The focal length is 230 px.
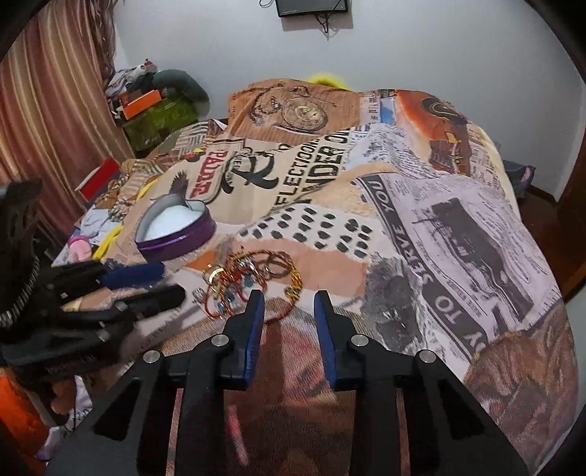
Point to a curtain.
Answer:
(44, 110)

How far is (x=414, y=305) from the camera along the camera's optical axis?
5.65 inches

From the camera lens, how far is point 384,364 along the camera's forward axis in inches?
2.50

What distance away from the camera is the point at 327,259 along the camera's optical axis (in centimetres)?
17.5

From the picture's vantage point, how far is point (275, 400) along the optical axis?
3.88 inches

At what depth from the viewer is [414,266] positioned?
0.565 ft

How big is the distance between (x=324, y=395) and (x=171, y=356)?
8.0cm

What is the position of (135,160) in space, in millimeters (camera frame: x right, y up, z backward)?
(-713, 390, -854)

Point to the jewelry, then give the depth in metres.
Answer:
[249,282], 0.171 metres

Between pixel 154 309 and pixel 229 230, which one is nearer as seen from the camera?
pixel 154 309

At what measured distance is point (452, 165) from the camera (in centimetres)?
35.2

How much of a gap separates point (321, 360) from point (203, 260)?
131 mm

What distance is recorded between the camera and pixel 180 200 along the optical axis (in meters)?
0.294

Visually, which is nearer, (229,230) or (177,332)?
(177,332)

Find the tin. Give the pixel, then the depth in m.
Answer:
(176, 227), 0.252 m

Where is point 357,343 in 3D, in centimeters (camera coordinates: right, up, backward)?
(2.6, -3.7, -7.5)

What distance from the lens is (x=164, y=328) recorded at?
0.476 ft

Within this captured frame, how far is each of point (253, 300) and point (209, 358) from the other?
45mm

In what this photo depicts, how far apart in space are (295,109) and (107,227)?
0.720 meters
